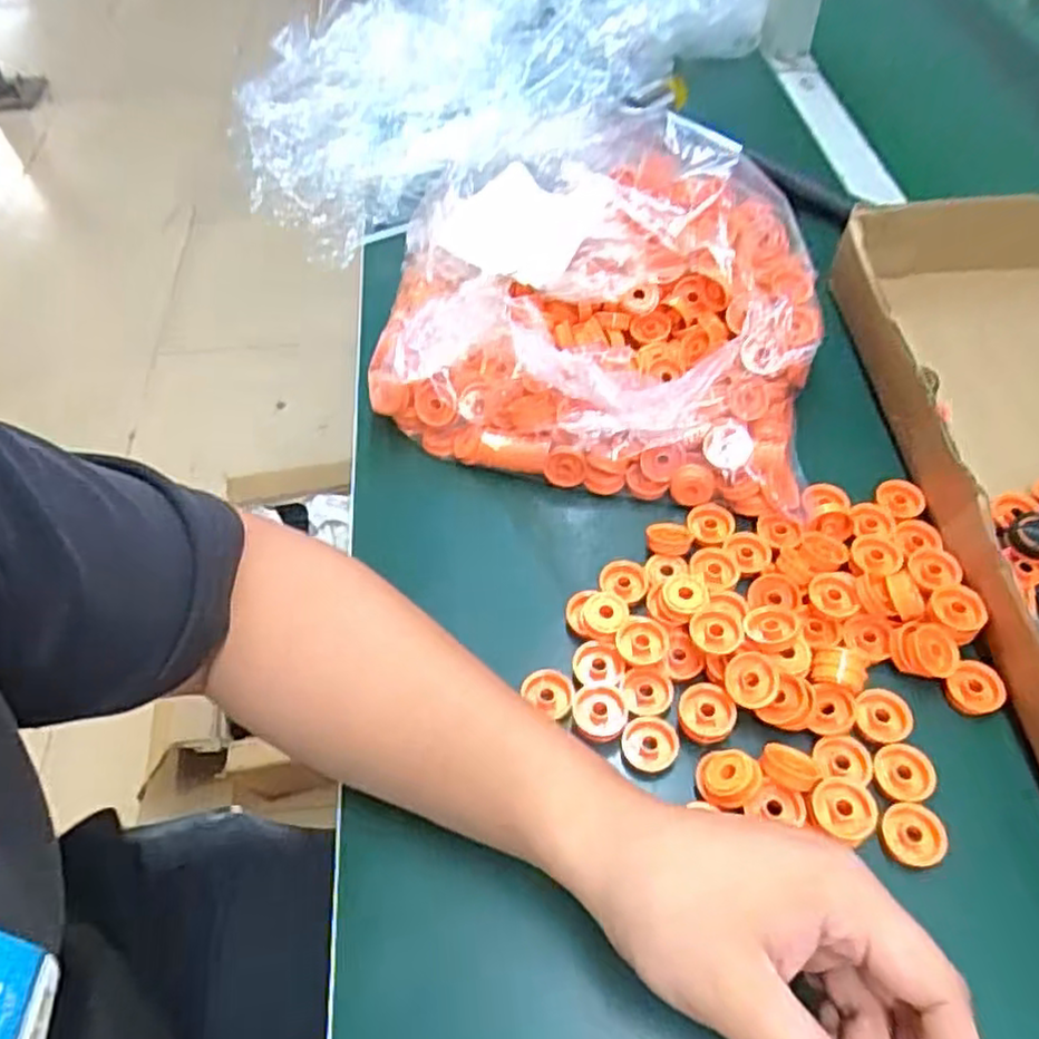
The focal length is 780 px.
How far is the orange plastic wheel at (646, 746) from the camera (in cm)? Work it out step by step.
Edges: (620, 745), (680, 745)
Physical span: about 2.9 cm
Span in the image = 680 - 620 = 60 px
Distance = focal length * physical span / span in the image = 780 * 2.9 / 60 = 37.7 cm
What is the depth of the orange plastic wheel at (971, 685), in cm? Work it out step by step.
Edges: (944, 688), (1005, 688)
Physical span: about 3.0 cm
Span in the image = 1005 - 944 = 61 px
Distance = focal length * physical span / span in the image = 780 * 3.0 / 61 = 38.4 cm
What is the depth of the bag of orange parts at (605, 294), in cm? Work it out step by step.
Edges: (375, 344), (821, 341)
Physical span: about 27.6 cm
Span in the image = sqrt((821 - 375)^2 + (344 - 341)^2) = 446 px
Distance = focal length * physical span / span in the image = 780 * 27.6 / 446 = 48.3 cm
